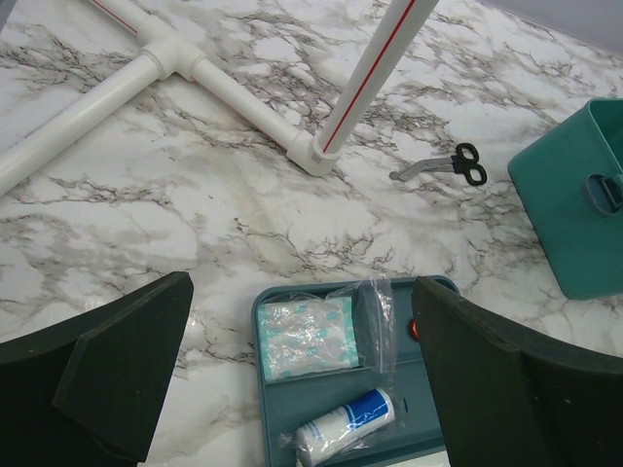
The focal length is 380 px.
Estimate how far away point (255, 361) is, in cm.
31.6
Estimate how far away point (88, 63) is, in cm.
38.2
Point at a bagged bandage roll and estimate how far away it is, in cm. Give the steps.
Pixel: (323, 437)
Opposite edges: (335, 411), (352, 443)
Size in the image = √((352 - 335)² + (443 - 411)²) = 36 px
True size ≈ 2.8 cm
Distance = focal length × true size / size in the image = 380 × 2.8 / 36 = 29.6 cm
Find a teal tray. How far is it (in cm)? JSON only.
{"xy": [290, 401], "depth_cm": 32.7}
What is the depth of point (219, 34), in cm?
44.8
